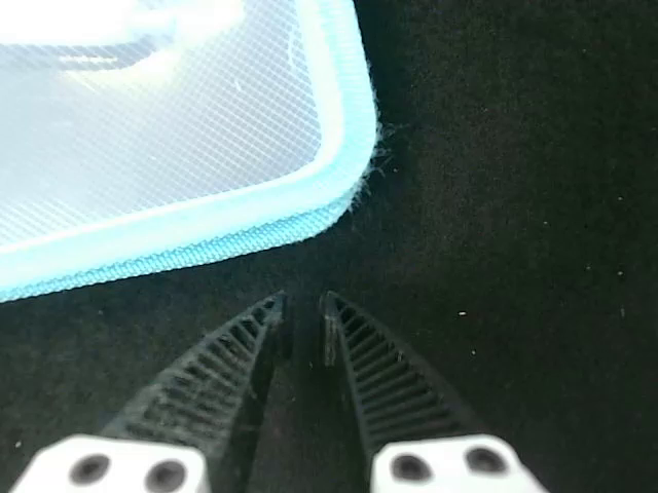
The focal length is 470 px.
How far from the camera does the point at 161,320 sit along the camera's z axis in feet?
0.508

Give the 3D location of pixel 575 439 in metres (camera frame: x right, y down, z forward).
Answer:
(0.082, 0.065, 0.153)

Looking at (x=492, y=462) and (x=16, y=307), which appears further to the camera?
(x=16, y=307)

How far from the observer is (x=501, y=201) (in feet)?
0.516

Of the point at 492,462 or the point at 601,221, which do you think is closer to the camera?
the point at 492,462

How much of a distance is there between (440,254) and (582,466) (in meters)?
0.083

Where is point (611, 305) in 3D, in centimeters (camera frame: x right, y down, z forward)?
(9.5, 2.1, 15.5)

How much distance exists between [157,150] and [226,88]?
0.100 ft

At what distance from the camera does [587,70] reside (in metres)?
0.160

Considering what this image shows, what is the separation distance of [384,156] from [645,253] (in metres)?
0.093

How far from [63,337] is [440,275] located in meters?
0.127

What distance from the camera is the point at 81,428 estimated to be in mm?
153

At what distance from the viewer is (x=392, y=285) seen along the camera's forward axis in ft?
0.512

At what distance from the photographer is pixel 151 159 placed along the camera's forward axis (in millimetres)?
154

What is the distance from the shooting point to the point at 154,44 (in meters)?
0.155

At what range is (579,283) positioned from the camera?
0.510 ft

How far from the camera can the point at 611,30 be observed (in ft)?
0.526

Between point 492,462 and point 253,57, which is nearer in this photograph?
point 492,462

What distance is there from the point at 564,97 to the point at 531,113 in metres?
0.013

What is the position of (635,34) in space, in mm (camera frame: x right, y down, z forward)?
(108, -72, 160)

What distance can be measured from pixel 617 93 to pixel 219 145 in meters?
0.136
